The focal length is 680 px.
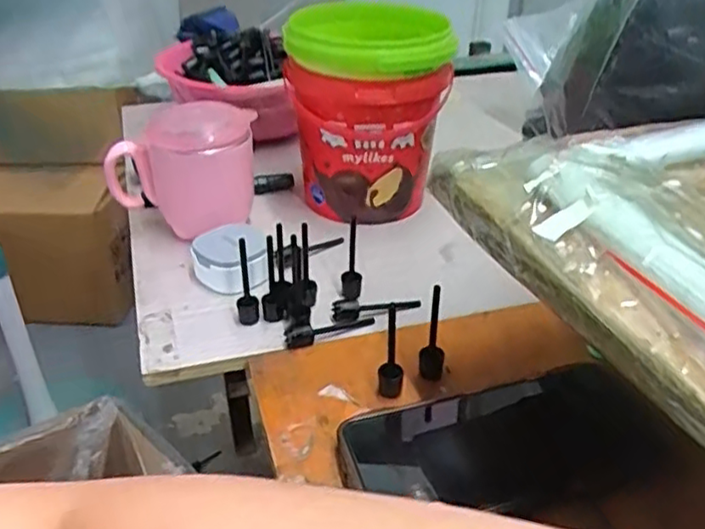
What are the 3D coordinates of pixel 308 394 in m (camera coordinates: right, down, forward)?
(-0.026, 0.076, 0.397)

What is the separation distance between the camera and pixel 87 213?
4.522 ft

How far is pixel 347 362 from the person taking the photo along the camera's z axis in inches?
16.35

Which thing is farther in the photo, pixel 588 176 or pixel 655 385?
pixel 588 176

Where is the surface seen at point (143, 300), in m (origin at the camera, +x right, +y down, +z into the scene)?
(-0.146, 0.025, 0.473)

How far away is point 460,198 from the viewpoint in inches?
13.24

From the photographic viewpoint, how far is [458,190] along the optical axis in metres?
0.340

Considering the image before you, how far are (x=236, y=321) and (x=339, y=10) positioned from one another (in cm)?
25.7

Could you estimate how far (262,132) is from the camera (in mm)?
653

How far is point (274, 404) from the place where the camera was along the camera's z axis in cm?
38.8

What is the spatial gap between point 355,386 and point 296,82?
0.803 ft

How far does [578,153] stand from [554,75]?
22.2 centimetres

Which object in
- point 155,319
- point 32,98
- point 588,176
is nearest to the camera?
point 588,176

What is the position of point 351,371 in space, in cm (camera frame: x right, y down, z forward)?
(-0.1, 6.4, 40.9)

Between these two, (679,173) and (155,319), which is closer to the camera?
(679,173)

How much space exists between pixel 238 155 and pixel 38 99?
646 mm

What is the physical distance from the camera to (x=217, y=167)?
0.518 metres

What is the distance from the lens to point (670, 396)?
21.7cm

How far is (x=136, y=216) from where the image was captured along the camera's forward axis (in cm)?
55.5

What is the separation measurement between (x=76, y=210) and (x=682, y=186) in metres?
1.276

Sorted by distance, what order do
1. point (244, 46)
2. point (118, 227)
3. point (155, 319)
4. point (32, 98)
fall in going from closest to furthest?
point (155, 319) < point (244, 46) < point (32, 98) < point (118, 227)

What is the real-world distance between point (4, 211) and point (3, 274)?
36.5cm

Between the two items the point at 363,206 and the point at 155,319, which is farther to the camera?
the point at 363,206
